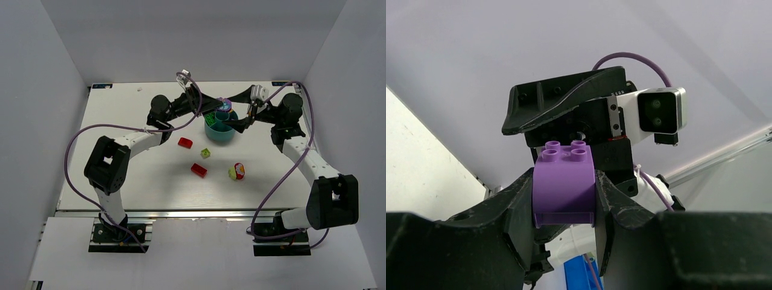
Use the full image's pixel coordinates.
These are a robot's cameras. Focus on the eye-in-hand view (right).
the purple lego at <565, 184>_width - 3.2 centimeters
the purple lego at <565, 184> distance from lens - 12.0 centimeters
